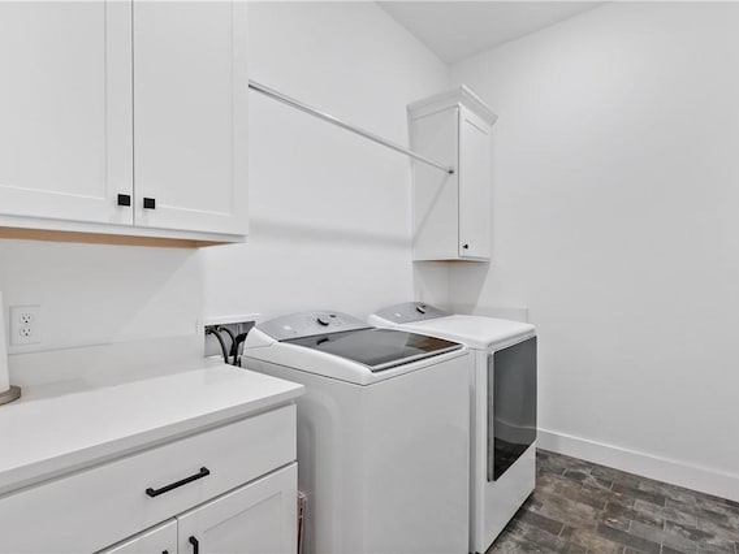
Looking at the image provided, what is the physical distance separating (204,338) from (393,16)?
2381 millimetres

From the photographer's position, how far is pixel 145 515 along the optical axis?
86cm

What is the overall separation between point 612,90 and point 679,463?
232 cm

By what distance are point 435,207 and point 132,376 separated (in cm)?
206

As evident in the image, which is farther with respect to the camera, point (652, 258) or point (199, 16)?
point (652, 258)

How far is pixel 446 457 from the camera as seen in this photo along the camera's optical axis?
160 centimetres

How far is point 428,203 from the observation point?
9.02ft

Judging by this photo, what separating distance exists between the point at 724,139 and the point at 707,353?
120cm

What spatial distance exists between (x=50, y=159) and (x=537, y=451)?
3.13 m

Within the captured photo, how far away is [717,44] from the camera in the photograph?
2.34 m

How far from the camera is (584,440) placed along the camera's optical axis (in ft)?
8.96

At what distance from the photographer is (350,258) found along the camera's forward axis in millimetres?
2292

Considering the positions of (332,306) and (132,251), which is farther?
(332,306)

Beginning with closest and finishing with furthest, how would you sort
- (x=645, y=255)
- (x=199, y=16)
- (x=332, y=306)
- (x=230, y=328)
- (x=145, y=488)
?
(x=145, y=488) → (x=199, y=16) → (x=230, y=328) → (x=332, y=306) → (x=645, y=255)

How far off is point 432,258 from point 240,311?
4.81 ft

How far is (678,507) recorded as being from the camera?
2.19 meters

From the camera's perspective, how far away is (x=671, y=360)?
2.47m

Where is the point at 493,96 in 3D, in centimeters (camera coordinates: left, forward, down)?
(-94, 311, -138)

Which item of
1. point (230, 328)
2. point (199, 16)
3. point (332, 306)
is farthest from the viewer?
point (332, 306)

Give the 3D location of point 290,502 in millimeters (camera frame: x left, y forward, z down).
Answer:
(236, 1180, 670)

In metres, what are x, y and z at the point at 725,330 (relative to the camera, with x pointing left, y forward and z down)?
(-1.97, 2.32, 0.30)

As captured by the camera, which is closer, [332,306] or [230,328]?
[230,328]

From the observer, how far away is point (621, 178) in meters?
2.62
